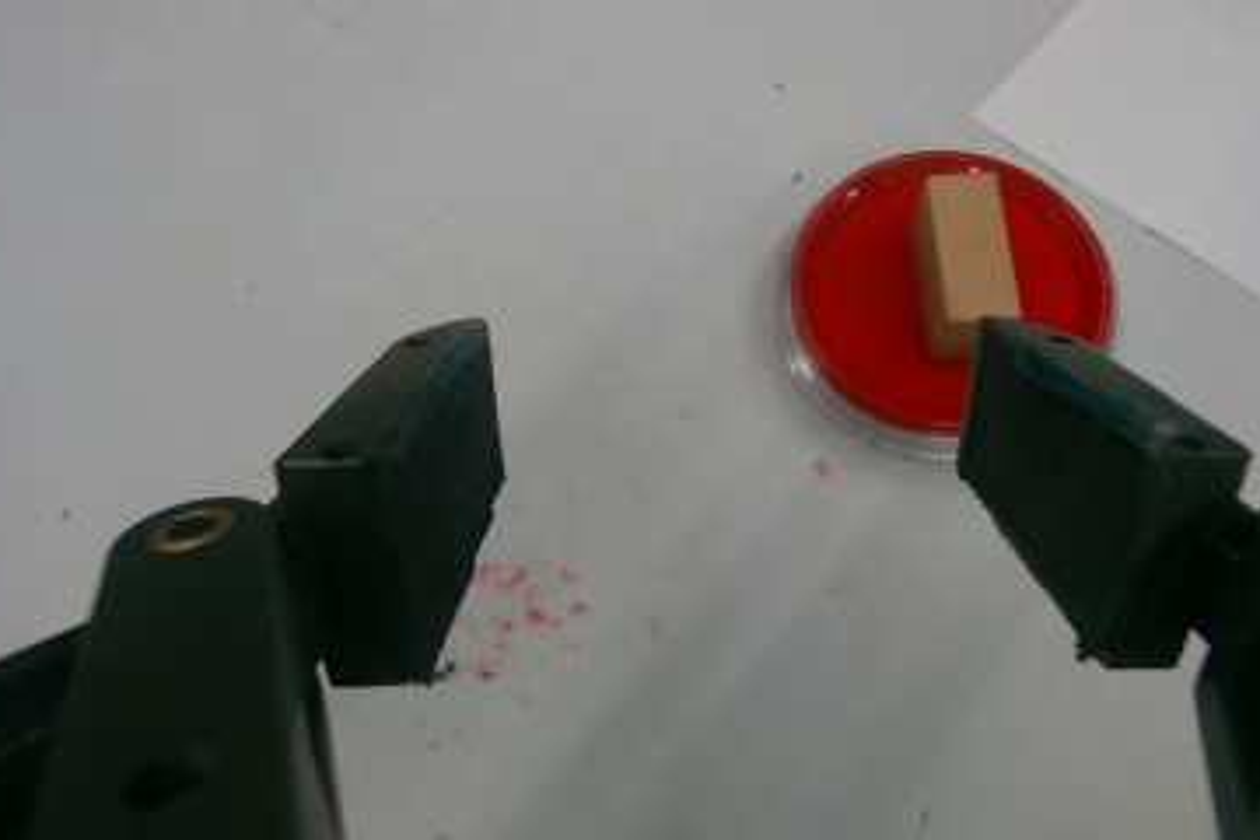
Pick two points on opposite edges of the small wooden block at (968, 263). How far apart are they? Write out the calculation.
Real span ≈ 1.9 cm
Endpoints: (919, 271), (1009, 257)
Apparent span = √((1009 − 919)² + (271 − 257)²) = 91 px
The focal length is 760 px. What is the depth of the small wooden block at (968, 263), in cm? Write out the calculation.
Distance = focal length × real span / apparent span = 760 × 1.9 / 91 = 15.9 cm
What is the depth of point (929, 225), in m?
0.166
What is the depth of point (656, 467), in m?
0.188
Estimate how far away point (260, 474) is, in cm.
19.7
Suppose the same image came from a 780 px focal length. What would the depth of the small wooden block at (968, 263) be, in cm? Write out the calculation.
Distance = focal length × real span / apparent span = 780 × 1.9 / 91 = 16.3 cm
